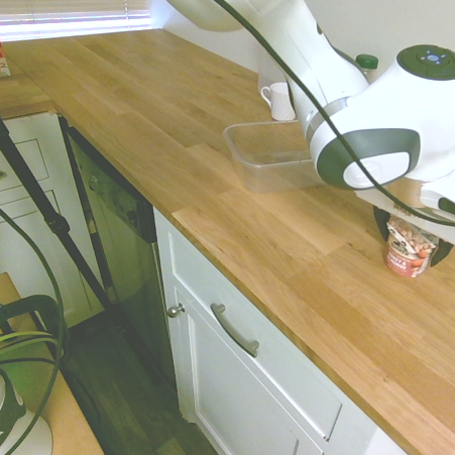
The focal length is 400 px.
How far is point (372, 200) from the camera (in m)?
0.59
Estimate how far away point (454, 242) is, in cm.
52.8
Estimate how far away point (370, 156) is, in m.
0.39
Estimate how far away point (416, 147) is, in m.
0.40
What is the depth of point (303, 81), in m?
0.46
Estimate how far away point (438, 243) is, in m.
0.57
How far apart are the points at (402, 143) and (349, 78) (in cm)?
10.6
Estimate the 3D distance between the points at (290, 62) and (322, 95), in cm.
5.2
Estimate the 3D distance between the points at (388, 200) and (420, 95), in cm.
21.3
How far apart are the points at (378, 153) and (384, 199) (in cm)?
19.2
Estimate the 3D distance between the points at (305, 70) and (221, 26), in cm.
17.6
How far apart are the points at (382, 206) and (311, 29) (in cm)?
27.4
